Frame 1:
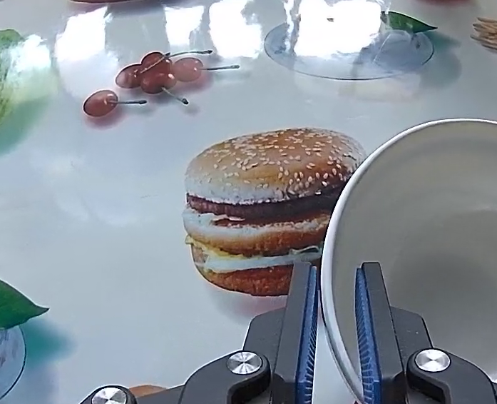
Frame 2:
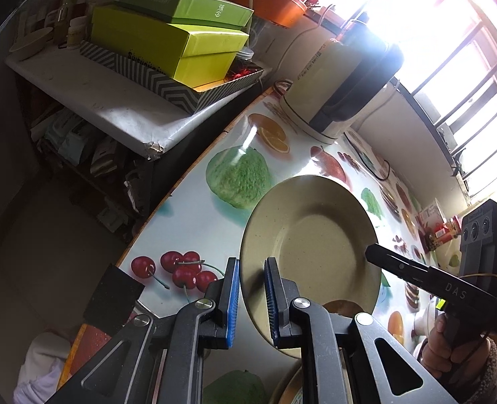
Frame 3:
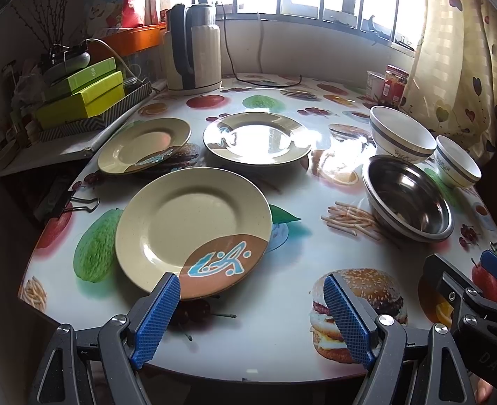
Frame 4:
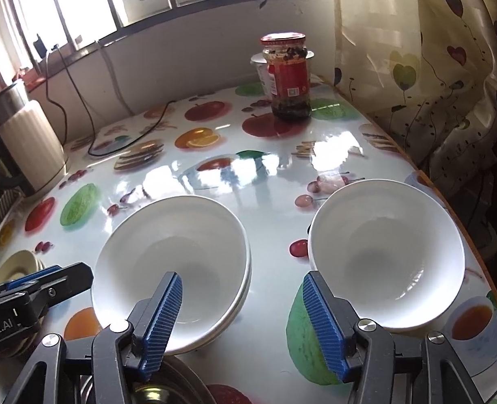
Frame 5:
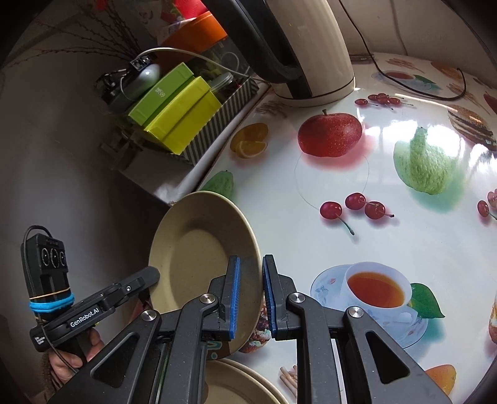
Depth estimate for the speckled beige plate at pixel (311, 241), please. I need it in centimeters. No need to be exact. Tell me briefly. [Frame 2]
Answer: It's roughly 15 centimeters from the lens.
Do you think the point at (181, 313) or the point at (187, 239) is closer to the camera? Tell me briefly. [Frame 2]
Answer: The point at (181, 313) is closer to the camera.
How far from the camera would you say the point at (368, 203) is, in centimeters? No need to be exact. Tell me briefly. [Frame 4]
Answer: Depth: 17 centimeters.
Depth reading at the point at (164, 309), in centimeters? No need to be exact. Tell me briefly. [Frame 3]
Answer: 9 centimeters or so.
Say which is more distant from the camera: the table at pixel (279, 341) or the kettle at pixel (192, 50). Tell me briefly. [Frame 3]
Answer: The kettle is the farther one.
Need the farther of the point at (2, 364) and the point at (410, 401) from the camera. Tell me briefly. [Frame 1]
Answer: The point at (2, 364).
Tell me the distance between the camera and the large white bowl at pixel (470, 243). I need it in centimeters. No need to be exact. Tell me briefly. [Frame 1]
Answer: Maybe 14 centimeters.
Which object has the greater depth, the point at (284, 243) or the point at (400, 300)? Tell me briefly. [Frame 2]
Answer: I think the point at (400, 300).
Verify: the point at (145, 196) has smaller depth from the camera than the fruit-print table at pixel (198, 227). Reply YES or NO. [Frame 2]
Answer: NO
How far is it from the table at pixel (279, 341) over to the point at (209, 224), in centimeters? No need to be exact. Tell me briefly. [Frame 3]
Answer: Roughly 12 centimeters in a straight line.
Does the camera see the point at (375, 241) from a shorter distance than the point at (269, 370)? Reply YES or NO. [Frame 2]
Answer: NO
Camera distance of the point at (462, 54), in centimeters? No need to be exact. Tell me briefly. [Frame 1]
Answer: Close to 26 centimeters.
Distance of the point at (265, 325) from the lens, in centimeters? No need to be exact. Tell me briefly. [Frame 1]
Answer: Somewhere near 10 centimeters.
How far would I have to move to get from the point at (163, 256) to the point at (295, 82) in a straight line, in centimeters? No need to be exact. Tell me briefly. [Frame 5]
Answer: roughly 27 centimeters
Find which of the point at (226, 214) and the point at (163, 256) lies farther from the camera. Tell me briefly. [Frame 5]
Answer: The point at (163, 256) is the more distant one.
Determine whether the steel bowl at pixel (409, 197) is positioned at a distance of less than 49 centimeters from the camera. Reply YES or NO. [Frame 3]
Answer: YES
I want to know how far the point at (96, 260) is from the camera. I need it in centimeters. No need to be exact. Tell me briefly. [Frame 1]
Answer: Somewhere near 18 centimeters.
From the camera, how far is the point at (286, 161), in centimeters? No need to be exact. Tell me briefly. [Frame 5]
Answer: Estimated at 22 centimeters.
